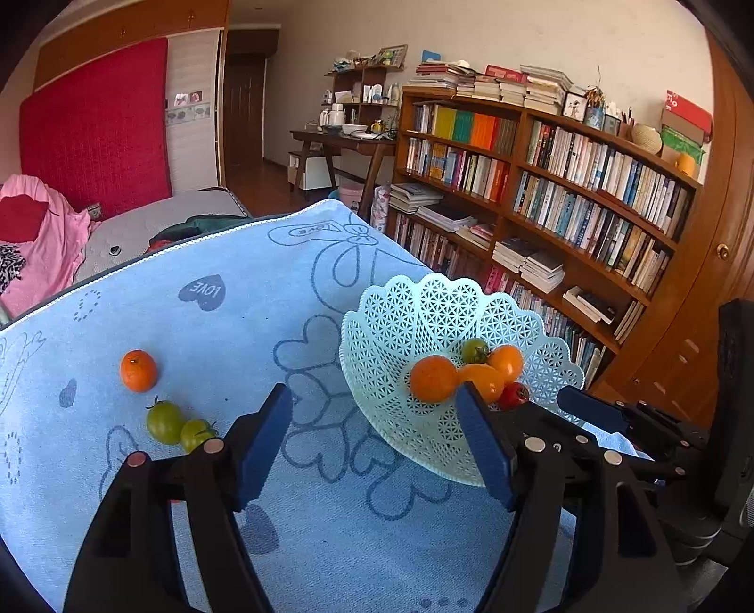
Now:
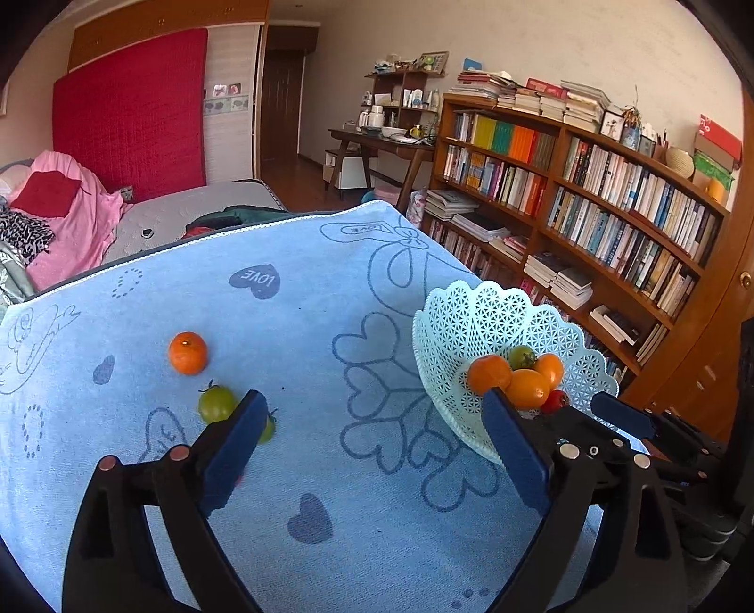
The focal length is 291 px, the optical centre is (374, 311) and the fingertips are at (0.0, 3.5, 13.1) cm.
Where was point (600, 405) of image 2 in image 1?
[566, 398]
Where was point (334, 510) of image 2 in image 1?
[279, 520]
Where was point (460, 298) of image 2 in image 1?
[402, 293]
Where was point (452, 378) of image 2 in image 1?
[396, 378]
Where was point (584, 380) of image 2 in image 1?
[546, 370]
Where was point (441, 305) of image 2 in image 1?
[380, 303]
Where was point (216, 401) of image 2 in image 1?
[161, 416]
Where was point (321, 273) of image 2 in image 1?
[265, 279]
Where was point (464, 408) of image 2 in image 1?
[411, 410]
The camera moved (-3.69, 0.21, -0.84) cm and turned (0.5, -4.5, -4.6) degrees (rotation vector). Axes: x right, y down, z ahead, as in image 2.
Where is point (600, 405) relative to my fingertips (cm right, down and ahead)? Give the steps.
Same point in image 1: (566, 398)
Lens distortion: too large to triangulate
Estimated depth ≈ 15.8 cm
Right of the camera ≈ 16.8 cm
Down from the camera ≈ 6.9 cm
From the fingertips = (right, down, depth) - fingertips = (16.8, 6.9, 15.8) - (0.0, 3.5, 13.1) = (16.8, 3.4, 2.7) cm
Between the fingers? no
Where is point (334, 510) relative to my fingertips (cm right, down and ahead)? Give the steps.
Same point in image 1: (279, 520)
Lens distortion: too large to triangulate
Estimated depth ≈ 16.6 cm
Right of the camera ≈ -2.8 cm
Down from the camera ≈ 13.8 cm
From the fingertips = (right, down, depth) - fingertips = (-2.8, 13.8, 16.6) - (0.0, 3.5, 13.1) = (-2.8, 10.3, 3.5) cm
Between the fingers? no
